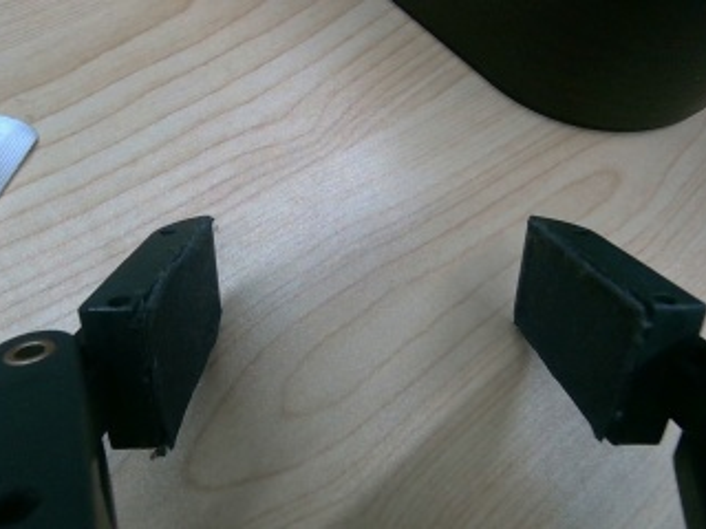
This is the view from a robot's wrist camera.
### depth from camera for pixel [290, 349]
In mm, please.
100 millimetres

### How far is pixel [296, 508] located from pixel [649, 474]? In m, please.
0.069 metres

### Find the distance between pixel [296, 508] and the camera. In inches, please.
3.5 inches

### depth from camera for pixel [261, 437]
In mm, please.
92 millimetres

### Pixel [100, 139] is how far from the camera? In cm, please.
12.1 centimetres

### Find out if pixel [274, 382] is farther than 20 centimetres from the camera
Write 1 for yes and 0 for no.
0

